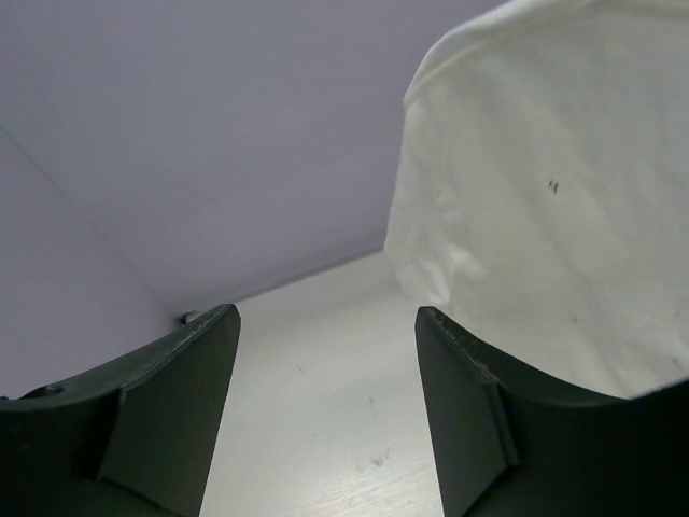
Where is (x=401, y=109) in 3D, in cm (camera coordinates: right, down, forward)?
(9.7, -24.9, 67.2)

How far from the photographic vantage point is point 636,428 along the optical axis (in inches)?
1.79

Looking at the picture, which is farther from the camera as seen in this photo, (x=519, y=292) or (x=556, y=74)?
(x=519, y=292)

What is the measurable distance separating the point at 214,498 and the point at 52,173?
519 mm

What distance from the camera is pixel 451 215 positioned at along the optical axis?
34.8 centimetres

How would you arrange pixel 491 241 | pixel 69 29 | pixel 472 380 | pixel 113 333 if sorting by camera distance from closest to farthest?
1. pixel 472 380
2. pixel 491 241
3. pixel 69 29
4. pixel 113 333

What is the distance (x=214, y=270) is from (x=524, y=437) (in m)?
0.778

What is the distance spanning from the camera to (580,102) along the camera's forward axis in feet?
0.886

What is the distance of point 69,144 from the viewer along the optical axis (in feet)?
1.909

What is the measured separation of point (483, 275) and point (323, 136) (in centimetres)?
40.7

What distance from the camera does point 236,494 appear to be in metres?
0.583

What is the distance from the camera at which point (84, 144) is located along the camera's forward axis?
0.587m

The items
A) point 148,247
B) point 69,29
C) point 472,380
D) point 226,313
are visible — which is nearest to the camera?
point 472,380

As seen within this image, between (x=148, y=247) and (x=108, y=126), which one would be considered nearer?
(x=108, y=126)

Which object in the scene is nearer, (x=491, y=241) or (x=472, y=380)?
(x=472, y=380)

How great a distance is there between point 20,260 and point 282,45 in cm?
42.5

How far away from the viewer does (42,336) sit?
0.486m

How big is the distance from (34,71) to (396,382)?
635 mm

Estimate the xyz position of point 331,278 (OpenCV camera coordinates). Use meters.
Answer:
(-0.018, 0.026, 0.816)

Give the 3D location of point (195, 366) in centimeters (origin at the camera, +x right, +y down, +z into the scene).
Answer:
(-4.1, 2.9, 12.0)

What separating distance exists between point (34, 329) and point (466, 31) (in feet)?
1.738

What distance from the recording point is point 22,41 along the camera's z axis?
0.493 metres

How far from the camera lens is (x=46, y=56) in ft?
1.665
